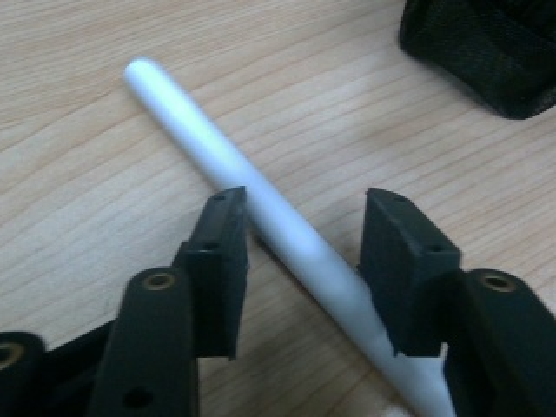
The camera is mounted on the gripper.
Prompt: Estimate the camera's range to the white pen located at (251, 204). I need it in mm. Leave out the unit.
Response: 95

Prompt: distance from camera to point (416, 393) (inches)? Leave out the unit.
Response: 3.2

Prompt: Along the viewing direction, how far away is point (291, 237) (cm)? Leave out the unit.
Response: 9.8

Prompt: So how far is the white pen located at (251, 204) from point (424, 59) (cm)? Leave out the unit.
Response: 9.3

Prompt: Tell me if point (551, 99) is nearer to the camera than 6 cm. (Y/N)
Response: N

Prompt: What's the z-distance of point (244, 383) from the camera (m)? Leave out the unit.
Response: 0.097

